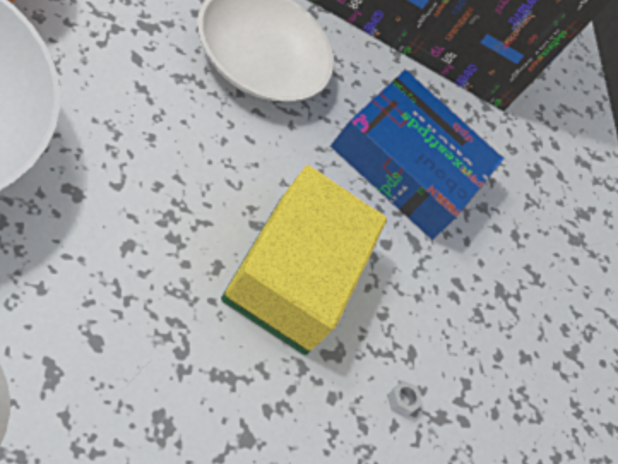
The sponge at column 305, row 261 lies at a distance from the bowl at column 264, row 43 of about 0.185 meters.
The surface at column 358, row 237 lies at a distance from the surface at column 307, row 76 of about 0.140 meters.
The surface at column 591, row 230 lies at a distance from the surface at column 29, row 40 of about 0.403 meters.
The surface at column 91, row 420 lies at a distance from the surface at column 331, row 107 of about 0.272 meters.
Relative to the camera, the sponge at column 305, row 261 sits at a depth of 0.530 meters.
